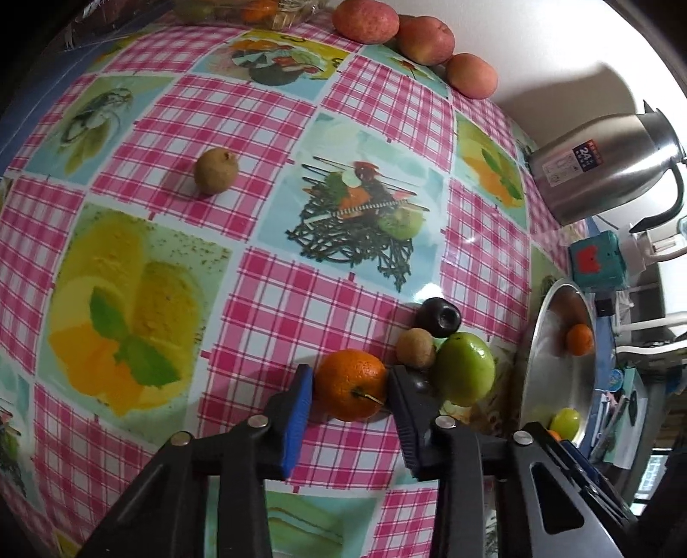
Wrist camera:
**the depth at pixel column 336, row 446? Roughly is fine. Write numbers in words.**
Five inches.

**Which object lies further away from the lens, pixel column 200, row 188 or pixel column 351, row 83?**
Pixel column 351, row 83.

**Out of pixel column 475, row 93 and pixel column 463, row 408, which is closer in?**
Pixel column 463, row 408.

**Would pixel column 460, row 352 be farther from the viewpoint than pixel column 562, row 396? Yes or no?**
No.

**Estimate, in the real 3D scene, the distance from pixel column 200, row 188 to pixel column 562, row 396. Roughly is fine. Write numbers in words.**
Sixteen inches.

